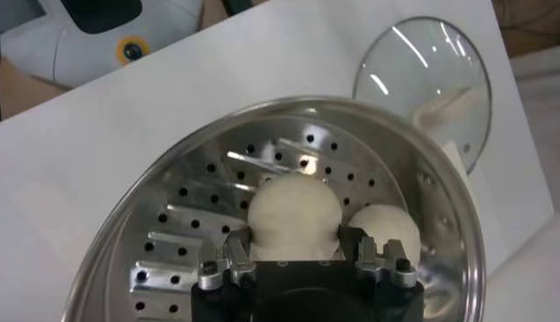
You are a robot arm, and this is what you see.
The distance between the camera and pixel <476, 165> comes out to 51.8 cm.
From the lens, the bun at pixel <294, 213> is about 22.0 cm away.
The depth of pixel <29, 112> is 31.6 cm.
